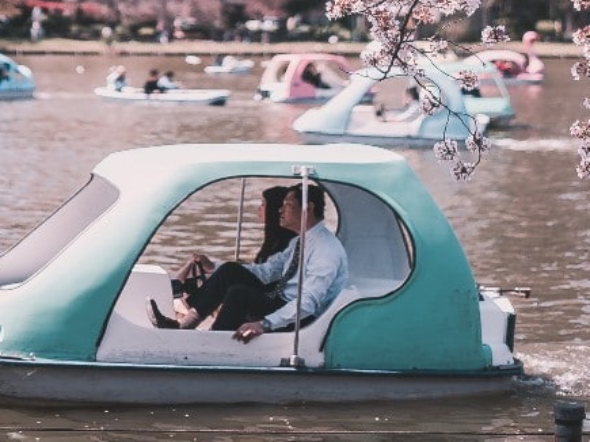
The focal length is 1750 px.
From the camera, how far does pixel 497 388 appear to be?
500 inches

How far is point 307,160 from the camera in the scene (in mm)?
12212

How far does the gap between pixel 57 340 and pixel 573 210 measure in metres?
15.3

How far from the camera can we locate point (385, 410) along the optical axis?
40.5 ft

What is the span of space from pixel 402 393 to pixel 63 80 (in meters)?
51.8

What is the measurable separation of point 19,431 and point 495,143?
26.7m

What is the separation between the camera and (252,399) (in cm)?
1220

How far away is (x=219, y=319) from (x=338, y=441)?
1.21m

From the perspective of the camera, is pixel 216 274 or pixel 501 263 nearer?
pixel 216 274

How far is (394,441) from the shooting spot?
12.0m

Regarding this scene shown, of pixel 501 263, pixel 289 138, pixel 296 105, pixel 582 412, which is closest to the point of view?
pixel 582 412

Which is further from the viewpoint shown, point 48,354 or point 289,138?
point 289,138

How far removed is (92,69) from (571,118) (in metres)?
31.1

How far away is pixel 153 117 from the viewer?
44351mm

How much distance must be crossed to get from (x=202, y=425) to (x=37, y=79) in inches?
2091

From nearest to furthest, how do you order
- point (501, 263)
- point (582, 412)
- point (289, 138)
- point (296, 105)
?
point (582, 412) → point (501, 263) → point (289, 138) → point (296, 105)

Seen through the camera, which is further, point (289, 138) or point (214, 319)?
point (289, 138)

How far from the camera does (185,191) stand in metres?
12.1

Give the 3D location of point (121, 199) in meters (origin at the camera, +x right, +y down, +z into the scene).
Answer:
(-1.22, -0.15, 12.24)

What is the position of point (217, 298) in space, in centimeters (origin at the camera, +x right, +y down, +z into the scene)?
(-56, 56, 1259)

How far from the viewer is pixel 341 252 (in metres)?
12.4

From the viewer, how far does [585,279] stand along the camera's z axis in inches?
757

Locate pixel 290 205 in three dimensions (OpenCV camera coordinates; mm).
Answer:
(-29, -111, 12466)
